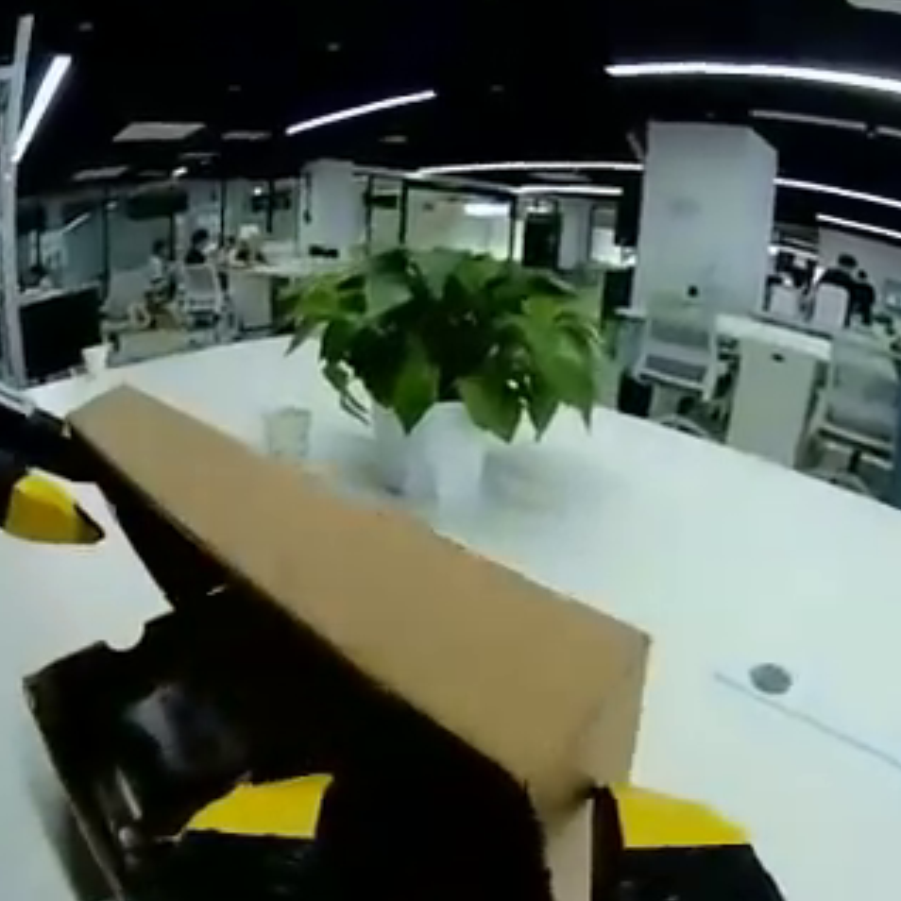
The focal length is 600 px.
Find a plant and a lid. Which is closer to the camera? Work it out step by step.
Plant: pixel (451, 347), depth ≈ 61.5 cm
Lid: pixel (378, 587), depth ≈ 13.4 cm
Compare the depths: 13.4 < 61.5
Closer: lid
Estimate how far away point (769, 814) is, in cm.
31.8
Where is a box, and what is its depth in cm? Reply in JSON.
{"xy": [137, 757], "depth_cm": 28.5}
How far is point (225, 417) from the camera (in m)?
1.004
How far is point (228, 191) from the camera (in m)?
5.624
